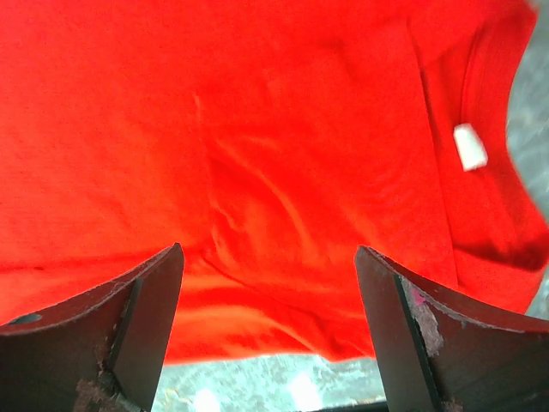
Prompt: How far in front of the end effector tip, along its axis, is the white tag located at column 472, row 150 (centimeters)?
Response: 8.8 cm in the pointing direction.

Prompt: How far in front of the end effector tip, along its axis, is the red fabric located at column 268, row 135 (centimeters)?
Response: 11.5 cm in the pointing direction.

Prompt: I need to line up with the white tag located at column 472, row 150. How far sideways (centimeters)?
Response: 13.3 cm to the right or so.

